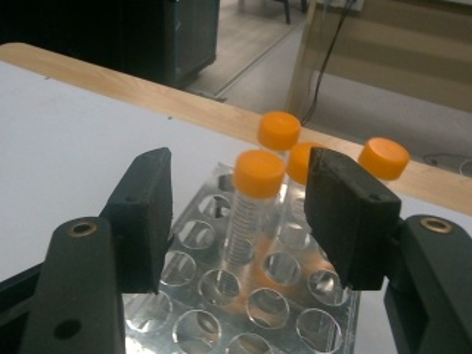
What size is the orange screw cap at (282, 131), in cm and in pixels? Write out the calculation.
True size ≈ 2.0 cm
Edge pixels: (258, 131), (300, 131)
Apparent size = 300 - 258 = 42 px
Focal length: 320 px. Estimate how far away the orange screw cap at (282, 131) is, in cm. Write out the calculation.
Depth = focal length × true size / apparent size = 320 × 2.0 / 42 = 15.2 cm
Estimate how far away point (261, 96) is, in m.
1.95
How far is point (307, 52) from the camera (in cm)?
140.2
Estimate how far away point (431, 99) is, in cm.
125.9
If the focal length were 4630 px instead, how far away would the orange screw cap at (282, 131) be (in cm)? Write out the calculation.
Depth = focal length × true size / apparent size = 4630 × 2.0 / 42 = 220.5 cm
